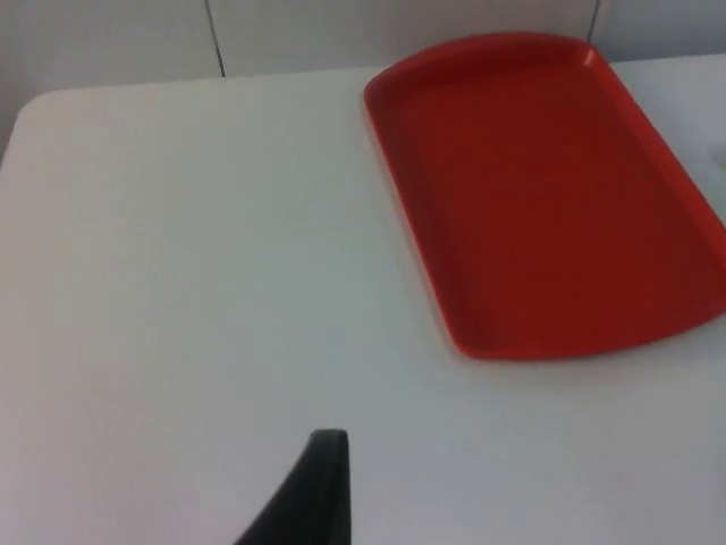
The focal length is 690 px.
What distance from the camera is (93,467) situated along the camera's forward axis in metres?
0.49

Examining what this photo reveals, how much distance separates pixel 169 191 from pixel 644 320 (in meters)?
0.43

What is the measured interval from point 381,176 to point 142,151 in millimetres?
235

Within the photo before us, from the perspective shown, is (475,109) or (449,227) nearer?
(449,227)

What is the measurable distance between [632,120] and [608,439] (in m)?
0.34

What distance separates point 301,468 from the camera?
0.10 meters

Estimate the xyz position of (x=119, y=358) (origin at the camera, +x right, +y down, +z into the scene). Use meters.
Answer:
(-0.193, 0.057, 0.545)

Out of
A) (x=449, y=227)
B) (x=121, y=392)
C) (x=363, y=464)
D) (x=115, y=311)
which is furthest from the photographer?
(x=449, y=227)

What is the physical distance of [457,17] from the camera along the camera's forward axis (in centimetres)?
71.7

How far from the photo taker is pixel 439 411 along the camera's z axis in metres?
0.51

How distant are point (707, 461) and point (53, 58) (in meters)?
0.69

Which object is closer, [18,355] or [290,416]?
[290,416]

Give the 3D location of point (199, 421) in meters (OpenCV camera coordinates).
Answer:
(-0.123, 0.100, 0.512)

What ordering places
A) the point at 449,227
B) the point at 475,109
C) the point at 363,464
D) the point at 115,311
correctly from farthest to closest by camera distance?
1. the point at 475,109
2. the point at 449,227
3. the point at 115,311
4. the point at 363,464

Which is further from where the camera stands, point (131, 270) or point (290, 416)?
point (131, 270)

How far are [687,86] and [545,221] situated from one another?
0.25 m

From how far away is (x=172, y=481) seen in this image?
19.19 inches

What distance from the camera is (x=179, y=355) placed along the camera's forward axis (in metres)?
0.55

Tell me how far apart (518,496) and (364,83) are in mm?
450

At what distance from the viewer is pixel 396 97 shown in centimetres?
70.9

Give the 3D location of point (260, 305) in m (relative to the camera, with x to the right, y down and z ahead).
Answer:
(-0.088, 0.017, 0.571)

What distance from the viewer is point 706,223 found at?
0.60 metres

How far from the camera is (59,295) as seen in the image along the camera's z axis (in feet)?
1.91
